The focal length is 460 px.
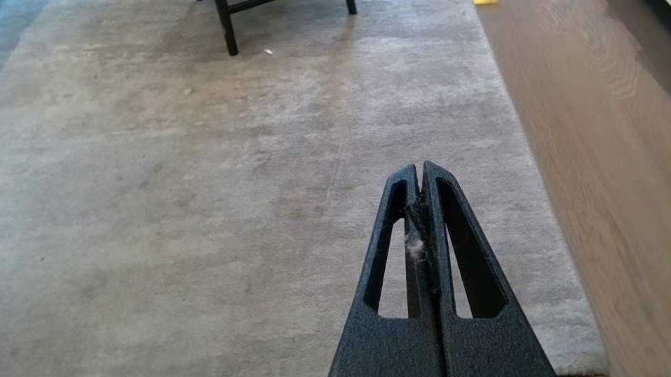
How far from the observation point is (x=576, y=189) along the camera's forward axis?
92.5cm

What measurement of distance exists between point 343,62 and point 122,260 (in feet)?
2.47

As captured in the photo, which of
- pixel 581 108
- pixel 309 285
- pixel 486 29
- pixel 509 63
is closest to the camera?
pixel 309 285

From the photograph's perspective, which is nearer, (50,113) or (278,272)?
(278,272)

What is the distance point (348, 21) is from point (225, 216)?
2.534ft

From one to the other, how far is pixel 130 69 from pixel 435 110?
0.89m

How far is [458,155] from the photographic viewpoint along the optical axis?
3.337ft

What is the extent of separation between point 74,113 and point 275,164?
597 millimetres

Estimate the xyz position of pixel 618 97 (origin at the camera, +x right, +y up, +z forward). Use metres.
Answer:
(0.720, 0.234, 1.089)

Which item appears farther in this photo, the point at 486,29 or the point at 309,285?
the point at 486,29

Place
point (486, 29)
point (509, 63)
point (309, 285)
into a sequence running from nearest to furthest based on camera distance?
point (309, 285) → point (509, 63) → point (486, 29)

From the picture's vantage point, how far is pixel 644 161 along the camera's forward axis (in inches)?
37.44

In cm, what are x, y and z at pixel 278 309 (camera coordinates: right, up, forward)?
(-10.3, -22.3, 83.7)

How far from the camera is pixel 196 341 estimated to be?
821mm

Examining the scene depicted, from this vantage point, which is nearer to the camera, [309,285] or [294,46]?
[309,285]

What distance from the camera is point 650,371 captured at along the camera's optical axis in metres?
0.68

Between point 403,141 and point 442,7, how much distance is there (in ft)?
2.01

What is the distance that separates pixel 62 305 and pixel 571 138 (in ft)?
3.70

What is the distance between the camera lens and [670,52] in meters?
1.18

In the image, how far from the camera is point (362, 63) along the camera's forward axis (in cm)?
127.7

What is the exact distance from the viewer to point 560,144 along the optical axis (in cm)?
101.0

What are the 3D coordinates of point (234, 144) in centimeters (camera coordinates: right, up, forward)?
(-24.0, 10.5, 112.2)

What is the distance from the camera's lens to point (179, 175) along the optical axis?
3.539ft
